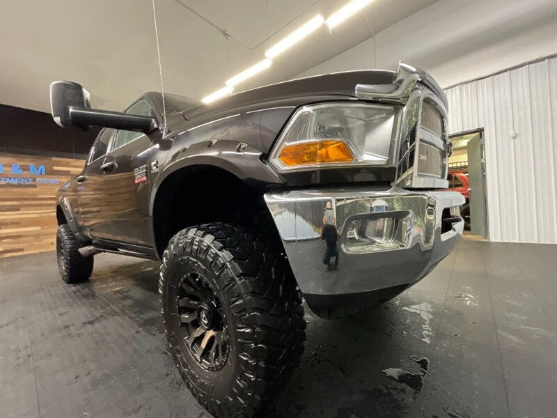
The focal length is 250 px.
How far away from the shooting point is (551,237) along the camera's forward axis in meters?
4.07

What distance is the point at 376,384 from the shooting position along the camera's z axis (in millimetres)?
1129

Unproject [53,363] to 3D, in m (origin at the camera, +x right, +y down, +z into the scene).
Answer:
(-1.27, 0.88, 1.43)

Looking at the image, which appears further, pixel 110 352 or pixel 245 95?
pixel 110 352

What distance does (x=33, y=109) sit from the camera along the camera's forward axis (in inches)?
262

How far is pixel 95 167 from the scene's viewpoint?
220 centimetres

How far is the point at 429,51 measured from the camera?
4.80 m

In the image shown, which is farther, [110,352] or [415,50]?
[415,50]

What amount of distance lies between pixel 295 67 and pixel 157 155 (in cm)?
592

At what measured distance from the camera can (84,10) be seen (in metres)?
3.71

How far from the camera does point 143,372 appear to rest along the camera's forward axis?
130 centimetres

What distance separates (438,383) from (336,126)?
1.21 meters

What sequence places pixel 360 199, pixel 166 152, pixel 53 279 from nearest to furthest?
pixel 360 199 < pixel 166 152 < pixel 53 279

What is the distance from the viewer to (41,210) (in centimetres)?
647

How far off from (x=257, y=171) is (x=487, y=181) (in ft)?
17.9

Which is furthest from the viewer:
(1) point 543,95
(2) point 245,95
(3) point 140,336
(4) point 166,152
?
(1) point 543,95

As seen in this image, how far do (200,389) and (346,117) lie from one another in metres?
1.20

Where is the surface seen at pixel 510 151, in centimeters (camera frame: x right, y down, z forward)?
(405, -100, 438)

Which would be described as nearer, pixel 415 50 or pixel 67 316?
pixel 67 316

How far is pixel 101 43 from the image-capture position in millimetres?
4480

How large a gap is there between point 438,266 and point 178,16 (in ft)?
17.4

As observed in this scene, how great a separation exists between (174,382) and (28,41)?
5.97 metres

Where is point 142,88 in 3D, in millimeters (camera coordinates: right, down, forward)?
(-3417, -3015, 6305)
